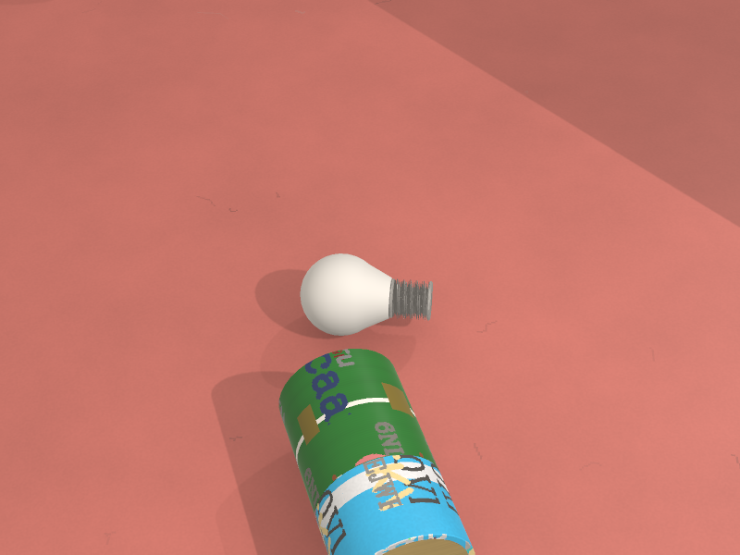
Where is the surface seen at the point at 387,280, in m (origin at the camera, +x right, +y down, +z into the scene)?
(0.005, 0.001, 0.369)

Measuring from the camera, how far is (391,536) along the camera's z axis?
0.951ft

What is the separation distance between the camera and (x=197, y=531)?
1.083 ft

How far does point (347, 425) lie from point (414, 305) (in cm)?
6.6

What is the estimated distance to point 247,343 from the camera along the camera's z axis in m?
0.38

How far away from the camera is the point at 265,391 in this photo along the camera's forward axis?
36.4 cm

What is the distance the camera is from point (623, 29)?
0.49m

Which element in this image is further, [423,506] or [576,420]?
[576,420]

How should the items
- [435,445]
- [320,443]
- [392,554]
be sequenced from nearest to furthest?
[392,554] < [320,443] < [435,445]

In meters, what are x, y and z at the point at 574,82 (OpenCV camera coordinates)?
(0.076, -0.072, 0.469)

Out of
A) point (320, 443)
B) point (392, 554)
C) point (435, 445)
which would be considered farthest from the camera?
point (435, 445)

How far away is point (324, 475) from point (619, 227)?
152 millimetres

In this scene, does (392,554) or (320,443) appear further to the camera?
(320,443)

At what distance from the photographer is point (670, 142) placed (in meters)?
0.44

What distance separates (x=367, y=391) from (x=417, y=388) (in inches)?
1.80

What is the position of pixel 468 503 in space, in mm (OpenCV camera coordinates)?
(26, 60, 335)

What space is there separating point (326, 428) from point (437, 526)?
0.130ft

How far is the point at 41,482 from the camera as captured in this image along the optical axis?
1.121 ft

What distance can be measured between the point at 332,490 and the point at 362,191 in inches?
5.71

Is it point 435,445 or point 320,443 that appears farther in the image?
point 435,445

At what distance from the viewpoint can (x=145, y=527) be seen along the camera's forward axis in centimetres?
33.1

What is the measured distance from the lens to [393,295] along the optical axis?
14.51 inches

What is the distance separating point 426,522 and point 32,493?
0.371 ft
